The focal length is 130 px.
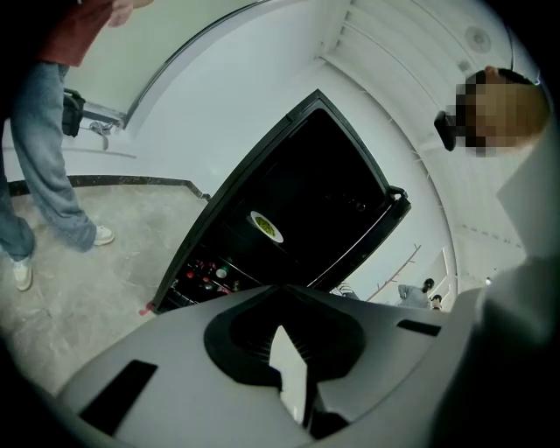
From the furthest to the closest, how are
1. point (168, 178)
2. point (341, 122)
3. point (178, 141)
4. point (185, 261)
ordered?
point (168, 178), point (178, 141), point (185, 261), point (341, 122)

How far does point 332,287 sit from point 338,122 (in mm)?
413

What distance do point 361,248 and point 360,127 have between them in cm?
177.3

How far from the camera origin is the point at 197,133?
104.8 cm

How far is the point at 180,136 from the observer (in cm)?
90.9

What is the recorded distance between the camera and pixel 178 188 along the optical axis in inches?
52.58

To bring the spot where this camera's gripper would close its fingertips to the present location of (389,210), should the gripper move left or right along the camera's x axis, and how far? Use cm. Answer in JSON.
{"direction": "right", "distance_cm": 28.9}

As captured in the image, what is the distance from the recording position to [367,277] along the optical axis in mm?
1737

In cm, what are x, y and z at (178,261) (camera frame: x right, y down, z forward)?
(-29.3, 11.3, 31.9)

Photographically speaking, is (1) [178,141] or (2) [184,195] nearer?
(1) [178,141]

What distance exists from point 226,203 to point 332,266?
323 millimetres

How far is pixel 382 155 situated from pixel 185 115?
86.45 inches

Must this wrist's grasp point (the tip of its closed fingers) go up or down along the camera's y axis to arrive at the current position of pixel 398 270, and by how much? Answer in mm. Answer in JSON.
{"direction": "down", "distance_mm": 762}

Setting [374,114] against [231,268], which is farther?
[374,114]

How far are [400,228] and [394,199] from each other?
1.911 metres

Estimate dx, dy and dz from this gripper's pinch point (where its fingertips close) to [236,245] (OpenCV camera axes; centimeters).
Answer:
(-22.0, 6.3, 52.2)

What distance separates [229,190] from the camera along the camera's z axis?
27.0 cm

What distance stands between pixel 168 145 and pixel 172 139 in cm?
6.9

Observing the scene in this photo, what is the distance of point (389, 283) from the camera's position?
173.5cm

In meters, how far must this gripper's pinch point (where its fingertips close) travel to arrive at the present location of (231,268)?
0.599

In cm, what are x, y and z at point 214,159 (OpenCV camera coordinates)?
(-81.1, -78.4, 147.3)

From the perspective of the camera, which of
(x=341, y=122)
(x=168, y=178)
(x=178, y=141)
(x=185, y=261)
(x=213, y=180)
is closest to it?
(x=341, y=122)

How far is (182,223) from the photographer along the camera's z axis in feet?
3.400

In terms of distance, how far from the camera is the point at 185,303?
495 mm

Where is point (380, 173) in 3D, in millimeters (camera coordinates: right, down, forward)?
(266, -128, 289)

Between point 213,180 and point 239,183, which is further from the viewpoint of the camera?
point 213,180

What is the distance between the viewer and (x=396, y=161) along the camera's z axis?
135.8 centimetres
